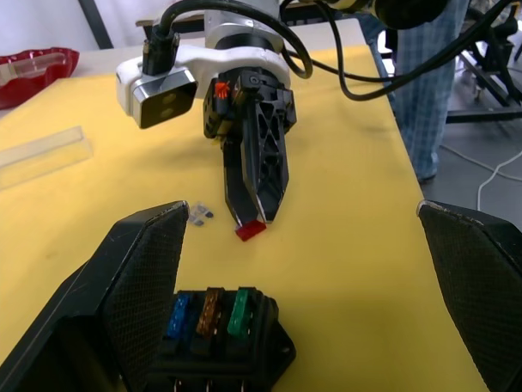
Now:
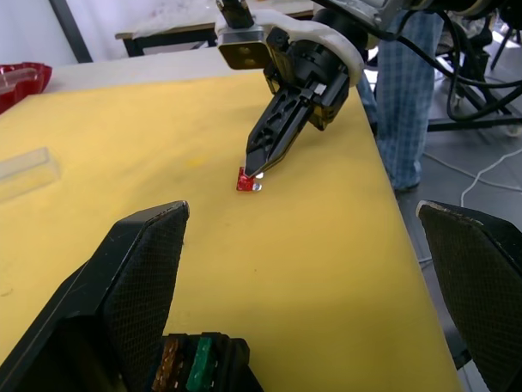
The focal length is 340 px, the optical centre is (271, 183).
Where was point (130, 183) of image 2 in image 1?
[160, 161]
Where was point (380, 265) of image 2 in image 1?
[401, 238]
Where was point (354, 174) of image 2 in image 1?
[376, 155]
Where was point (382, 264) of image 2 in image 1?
[403, 237]
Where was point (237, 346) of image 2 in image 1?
[269, 302]
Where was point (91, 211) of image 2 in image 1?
[124, 185]
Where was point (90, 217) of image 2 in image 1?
[123, 191]
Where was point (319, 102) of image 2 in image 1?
moved
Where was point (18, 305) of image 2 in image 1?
[62, 267]
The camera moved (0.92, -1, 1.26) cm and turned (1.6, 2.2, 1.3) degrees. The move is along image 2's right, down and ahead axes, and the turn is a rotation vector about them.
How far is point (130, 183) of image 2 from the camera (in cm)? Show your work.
Match in image 1: (160, 161)
Lens distortion: small
Corrected for the turn = (160, 161) rotated by (-1.6, -2.2, -1.3) degrees = (145, 173)
Parallax in x = 145 - 130 = 15 px
Pixels from centre = 145 - 271 = -126 px
Depth = (focal length * move right - pixels from centre * move ahead) / parallax = (340 * 0.92 - (-126) * 1.26) / 15 = (312.8 - (-158.76)) / 15 = 471.56 / 15 = 31.4 cm
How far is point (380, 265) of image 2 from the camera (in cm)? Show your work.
Match in image 1: (401, 238)
Lens distortion: small
Corrected for the turn = (401, 238) rotated by (-1.6, -2.2, -1.3) degrees = (388, 244)
Parallax in y = 244 - 265 = -21 px
Pixels from centre = 244 - 183 = 61 px
Depth = (focal length * move down - pixels from centre * move ahead) / parallax = (340 * (-1) - 61 * 1.26) / (-21) = (-340 - 76.86) / (-21) = -416.86 / (-21) = 19.9 cm
